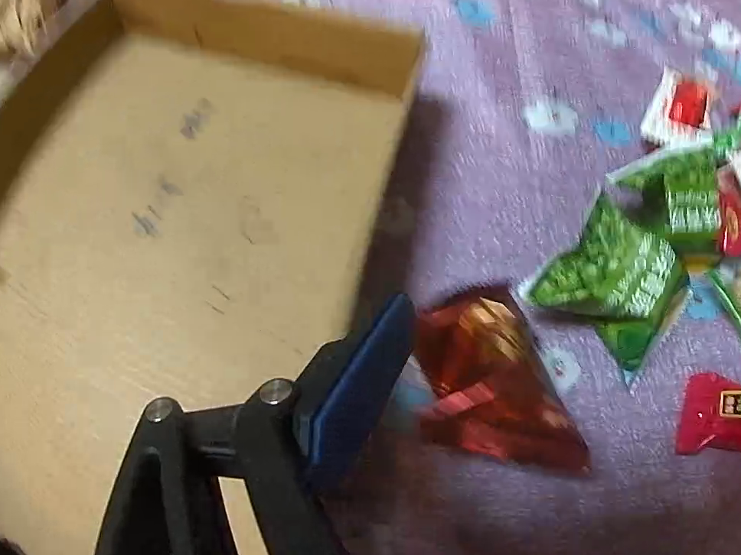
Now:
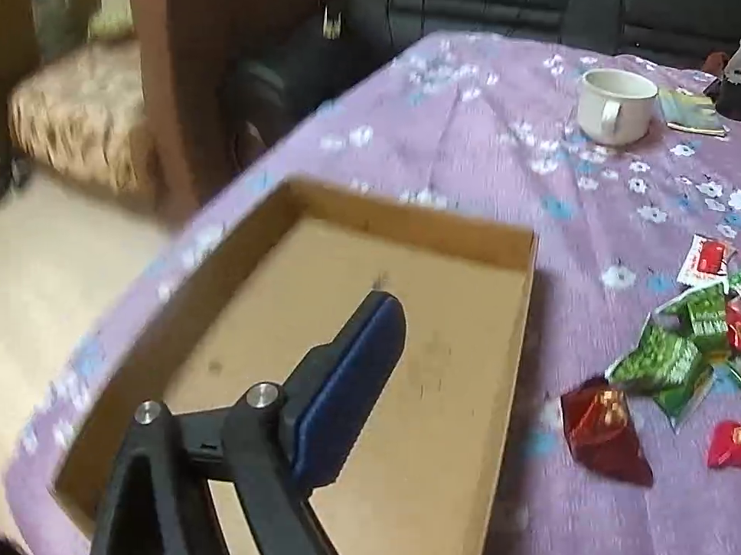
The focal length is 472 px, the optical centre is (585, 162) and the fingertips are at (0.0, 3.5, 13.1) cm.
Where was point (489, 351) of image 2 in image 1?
[331, 232]
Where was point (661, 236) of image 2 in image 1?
[618, 64]
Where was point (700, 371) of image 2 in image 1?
[675, 291]
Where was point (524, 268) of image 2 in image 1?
[399, 94]
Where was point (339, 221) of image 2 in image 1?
[168, 34]
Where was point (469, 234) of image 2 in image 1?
[327, 41]
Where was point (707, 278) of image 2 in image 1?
[684, 132]
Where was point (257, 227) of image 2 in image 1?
[60, 52]
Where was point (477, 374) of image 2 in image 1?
[307, 272]
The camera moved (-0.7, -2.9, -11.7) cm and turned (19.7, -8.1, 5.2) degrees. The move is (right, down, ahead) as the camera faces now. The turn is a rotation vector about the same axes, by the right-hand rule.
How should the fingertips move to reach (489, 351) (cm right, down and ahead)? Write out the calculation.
Match in image 1: (331, 232)
Lens distortion: too large to triangulate
Depth by eye ≈ 25.9 cm
Right of the camera ≈ -5.7 cm
Down from the camera ≈ 11.2 cm
From the fingertips = (right, down, depth) − fingertips = (-5.7, 11.2, 25.9) − (0.0, 3.5, 13.1) = (-5.7, 7.7, 12.8) cm
Between the fingers? no
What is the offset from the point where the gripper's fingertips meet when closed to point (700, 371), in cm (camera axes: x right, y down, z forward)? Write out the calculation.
Match in image 1: (675, 291)
Lens distortion: too large to triangulate
Depth by eye ≈ 25.2 cm
Right of the camera ≈ 6.7 cm
Down from the camera ≈ 12.3 cm
From the fingertips = (right, down, depth) − fingertips = (6.7, 12.3, 25.2) − (0.0, 3.5, 13.1) = (6.7, 8.8, 12.1) cm
Between the fingers? no
